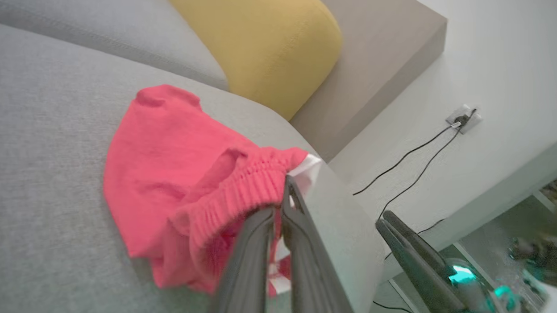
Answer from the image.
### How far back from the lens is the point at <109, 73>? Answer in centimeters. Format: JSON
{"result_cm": 23.7}

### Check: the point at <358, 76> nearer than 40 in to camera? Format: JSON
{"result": true}

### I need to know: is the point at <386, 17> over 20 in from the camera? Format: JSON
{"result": true}

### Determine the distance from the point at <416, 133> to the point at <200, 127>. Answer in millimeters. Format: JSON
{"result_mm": 966}

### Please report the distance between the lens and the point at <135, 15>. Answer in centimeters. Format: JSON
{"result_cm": 48.1}

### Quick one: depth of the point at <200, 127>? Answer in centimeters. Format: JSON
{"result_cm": 19.6}

